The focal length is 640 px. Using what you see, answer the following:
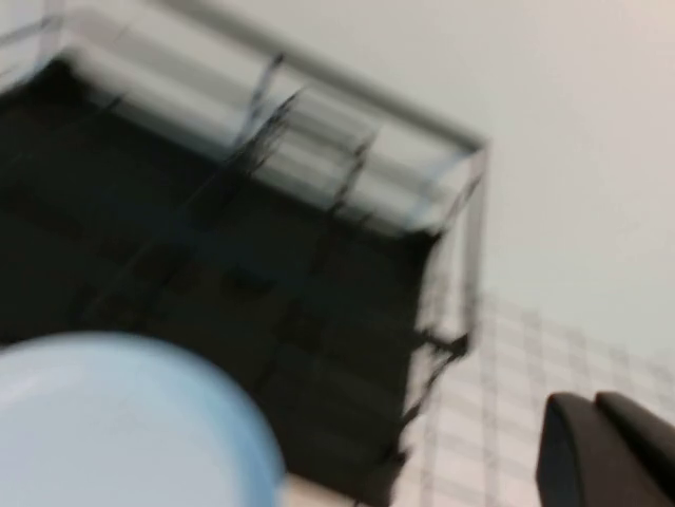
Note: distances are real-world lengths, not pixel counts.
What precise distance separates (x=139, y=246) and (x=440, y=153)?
0.909 feet

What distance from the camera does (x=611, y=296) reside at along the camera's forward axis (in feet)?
2.03

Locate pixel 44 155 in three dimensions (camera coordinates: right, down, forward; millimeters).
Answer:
(-237, -88, 537)

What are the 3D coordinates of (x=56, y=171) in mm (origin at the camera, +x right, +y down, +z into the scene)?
(-224, -73, 528)

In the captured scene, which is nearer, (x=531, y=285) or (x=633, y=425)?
(x=633, y=425)

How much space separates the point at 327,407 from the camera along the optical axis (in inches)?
16.87

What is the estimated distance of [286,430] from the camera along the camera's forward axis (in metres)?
0.40

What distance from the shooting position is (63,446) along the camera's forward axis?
336mm

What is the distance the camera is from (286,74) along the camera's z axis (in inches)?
22.39

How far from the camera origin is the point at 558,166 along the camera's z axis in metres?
0.56

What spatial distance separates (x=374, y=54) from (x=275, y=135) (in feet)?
0.40

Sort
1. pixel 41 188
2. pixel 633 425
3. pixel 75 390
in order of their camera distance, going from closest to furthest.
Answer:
pixel 633 425 < pixel 75 390 < pixel 41 188

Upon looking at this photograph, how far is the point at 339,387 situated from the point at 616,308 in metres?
0.33

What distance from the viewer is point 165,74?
1.968 ft

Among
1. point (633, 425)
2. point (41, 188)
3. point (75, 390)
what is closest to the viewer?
point (633, 425)

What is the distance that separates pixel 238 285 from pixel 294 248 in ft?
0.26

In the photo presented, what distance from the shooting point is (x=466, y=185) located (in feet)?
1.95

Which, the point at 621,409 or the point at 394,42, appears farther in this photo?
the point at 394,42

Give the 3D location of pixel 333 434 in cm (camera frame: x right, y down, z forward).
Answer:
(0.3, 11.1, 40.6)

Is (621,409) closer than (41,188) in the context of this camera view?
Yes

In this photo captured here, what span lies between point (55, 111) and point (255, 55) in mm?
189

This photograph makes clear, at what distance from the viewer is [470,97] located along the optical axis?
0.54 m

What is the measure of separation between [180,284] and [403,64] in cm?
26.0
